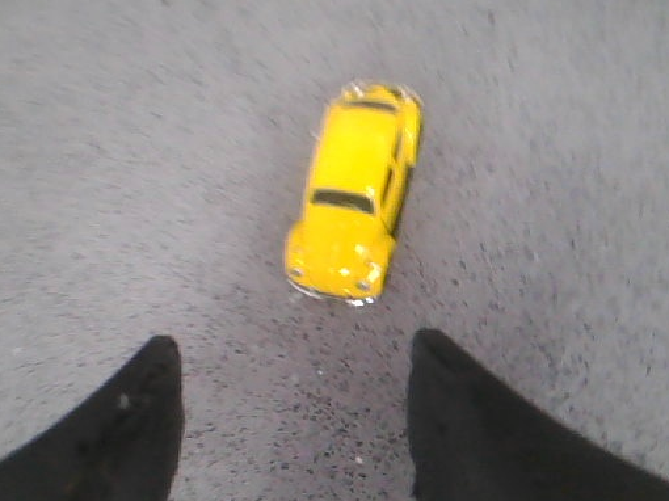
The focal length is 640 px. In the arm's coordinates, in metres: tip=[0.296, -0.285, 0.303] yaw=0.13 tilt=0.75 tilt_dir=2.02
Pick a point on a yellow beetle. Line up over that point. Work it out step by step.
Yellow beetle: pixel (343, 239)
Going straight down, the gripper lands at: (389, 443)
Error right in the image ≈ -0.015 m
Error up in the image ≈ 0.084 m
Image right, in the arm's axes = (cos(yaw), sin(yaw)) = (cos(0.13), sin(0.13)) = (0.992, 0.130)
Image up, in the arm's axes = (-sin(yaw), cos(yaw)) = (-0.130, 0.992)
Move = error right × image right + error up × image up = -0.015 × (0.992, 0.130) + 0.084 × (-0.130, 0.992) = (-0.026, 0.081) m
Goal = tip + move = (0.296, -0.285) + (-0.026, 0.081) = (0.270, -0.204) m
Distance to move = √((-0.026)² + 0.081²) = 0.085 m
Lined up already (within 0.02 m)? 0.085 ≥ 0.02, so no
